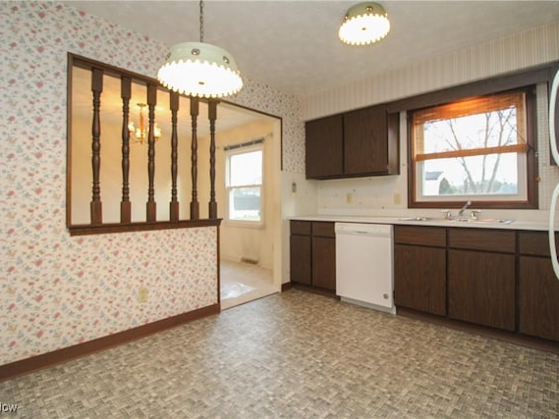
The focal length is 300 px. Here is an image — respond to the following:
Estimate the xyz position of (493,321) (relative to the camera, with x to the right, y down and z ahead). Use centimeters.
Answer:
(167, 87, 232)

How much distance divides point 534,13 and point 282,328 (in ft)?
10.2

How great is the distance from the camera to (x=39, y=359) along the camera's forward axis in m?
1.92

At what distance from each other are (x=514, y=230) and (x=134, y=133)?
14.7 ft

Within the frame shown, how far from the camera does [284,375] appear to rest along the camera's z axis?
1.84 m

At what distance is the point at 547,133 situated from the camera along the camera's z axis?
248 centimetres

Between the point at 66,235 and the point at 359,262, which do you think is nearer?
the point at 66,235

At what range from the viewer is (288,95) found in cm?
379

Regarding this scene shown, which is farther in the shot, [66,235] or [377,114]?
[377,114]

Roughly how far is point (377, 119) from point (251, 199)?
8.63ft

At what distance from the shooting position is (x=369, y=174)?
342 centimetres

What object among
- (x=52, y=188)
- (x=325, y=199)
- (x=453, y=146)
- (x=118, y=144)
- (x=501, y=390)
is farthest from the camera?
(x=118, y=144)

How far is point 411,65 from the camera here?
2978mm

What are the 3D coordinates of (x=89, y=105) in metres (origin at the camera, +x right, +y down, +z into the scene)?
(-2.64, -1.45, 4.09)

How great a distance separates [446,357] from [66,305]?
2650 millimetres

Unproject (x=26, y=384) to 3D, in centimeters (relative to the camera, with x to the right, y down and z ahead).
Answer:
(-153, 105, 177)

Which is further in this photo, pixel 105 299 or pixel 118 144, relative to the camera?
pixel 118 144

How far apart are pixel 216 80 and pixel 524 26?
253 centimetres

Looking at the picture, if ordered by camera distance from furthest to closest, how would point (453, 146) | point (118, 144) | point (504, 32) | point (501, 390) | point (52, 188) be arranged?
point (118, 144), point (453, 146), point (504, 32), point (52, 188), point (501, 390)

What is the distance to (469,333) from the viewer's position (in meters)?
2.44

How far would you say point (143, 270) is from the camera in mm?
2436

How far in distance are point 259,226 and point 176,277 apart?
2442 mm

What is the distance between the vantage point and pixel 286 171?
376 centimetres
